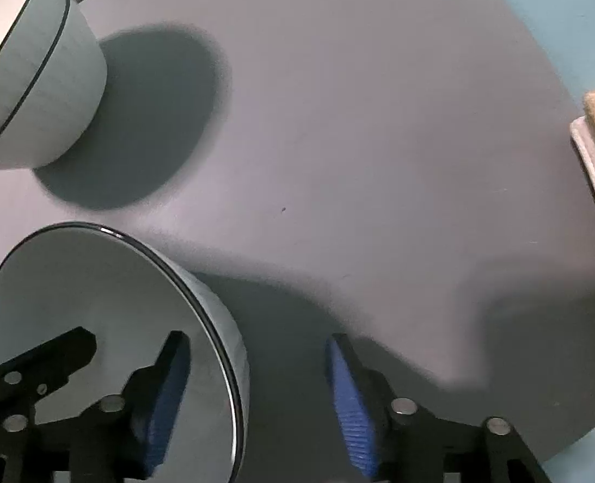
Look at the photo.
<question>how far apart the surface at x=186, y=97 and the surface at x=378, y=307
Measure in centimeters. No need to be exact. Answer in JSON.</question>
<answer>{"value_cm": 14}</answer>
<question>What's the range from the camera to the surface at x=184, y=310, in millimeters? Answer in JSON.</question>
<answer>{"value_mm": 130}</answer>
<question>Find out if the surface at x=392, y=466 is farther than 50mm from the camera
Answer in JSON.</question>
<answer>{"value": true}</answer>
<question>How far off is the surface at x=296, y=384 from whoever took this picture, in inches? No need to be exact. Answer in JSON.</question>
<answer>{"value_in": 5}</answer>
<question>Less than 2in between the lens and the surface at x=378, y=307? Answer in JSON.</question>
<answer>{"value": false}</answer>
